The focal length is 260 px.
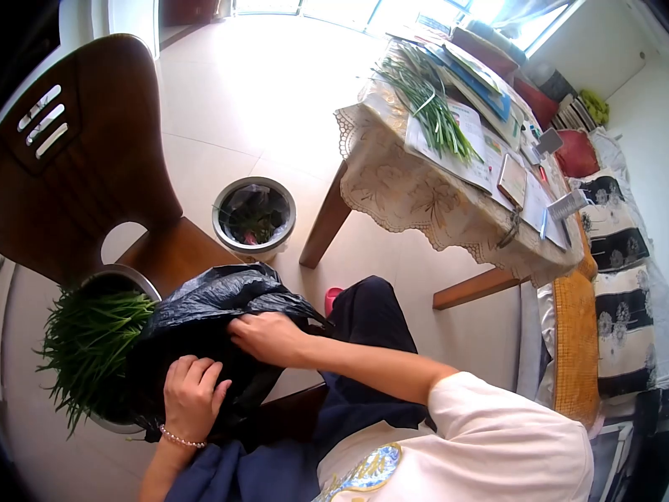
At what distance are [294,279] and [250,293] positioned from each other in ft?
2.19

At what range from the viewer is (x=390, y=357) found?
308mm

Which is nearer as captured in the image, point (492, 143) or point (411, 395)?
point (411, 395)

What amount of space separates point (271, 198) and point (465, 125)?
0.66m

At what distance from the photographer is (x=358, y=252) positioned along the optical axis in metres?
1.13

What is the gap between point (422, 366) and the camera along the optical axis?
11.47 inches

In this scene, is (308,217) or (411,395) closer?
(411,395)

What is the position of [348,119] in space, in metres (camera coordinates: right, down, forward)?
(0.021, -0.239, 0.424)

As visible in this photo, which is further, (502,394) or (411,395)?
(411,395)

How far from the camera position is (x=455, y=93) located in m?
0.52

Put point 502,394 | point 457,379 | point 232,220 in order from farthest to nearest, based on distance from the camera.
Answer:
point 232,220 > point 457,379 > point 502,394

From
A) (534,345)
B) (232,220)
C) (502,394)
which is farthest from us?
(534,345)

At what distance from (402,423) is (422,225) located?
14.75 inches

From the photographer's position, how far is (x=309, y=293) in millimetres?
1020

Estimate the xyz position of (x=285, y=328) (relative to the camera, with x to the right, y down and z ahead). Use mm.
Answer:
(-66, 101, 325)

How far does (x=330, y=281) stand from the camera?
1035mm

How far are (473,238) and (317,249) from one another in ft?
1.76

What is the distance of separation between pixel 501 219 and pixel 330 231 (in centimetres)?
47.8

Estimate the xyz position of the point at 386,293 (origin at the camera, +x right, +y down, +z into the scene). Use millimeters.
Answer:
(117, 95, 568)

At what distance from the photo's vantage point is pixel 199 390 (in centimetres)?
24.1

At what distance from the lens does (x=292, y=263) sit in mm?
1048

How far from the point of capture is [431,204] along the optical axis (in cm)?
43.7

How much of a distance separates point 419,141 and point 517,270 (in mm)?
351
